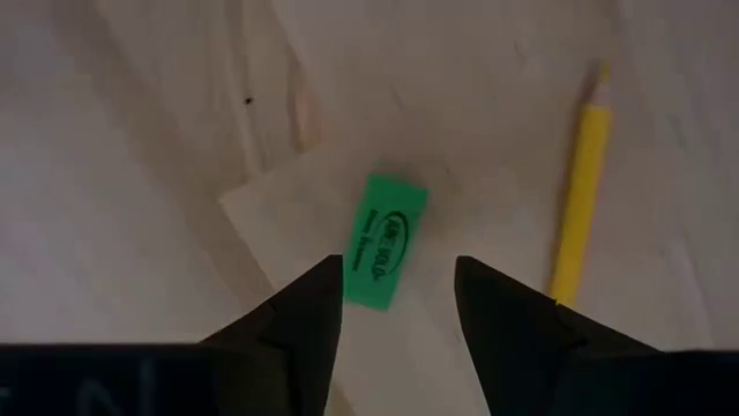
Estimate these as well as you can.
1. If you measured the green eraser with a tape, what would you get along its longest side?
0.047 m
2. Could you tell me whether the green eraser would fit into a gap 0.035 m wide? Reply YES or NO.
YES
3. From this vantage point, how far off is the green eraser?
0.125 m
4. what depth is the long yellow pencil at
0.122 m
